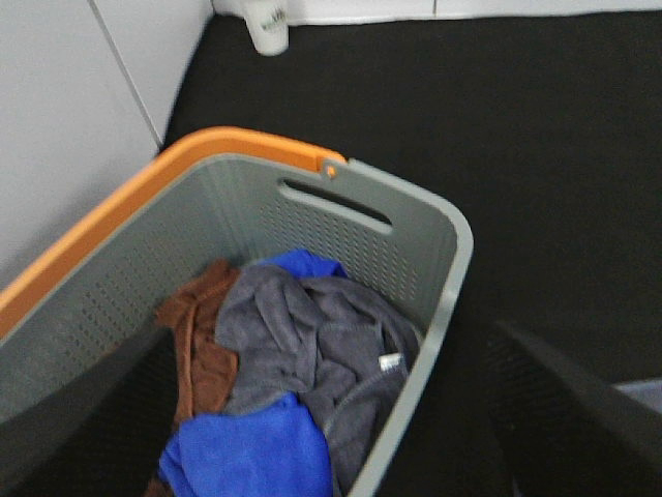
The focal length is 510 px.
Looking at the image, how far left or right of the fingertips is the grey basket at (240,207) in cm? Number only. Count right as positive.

-8.3

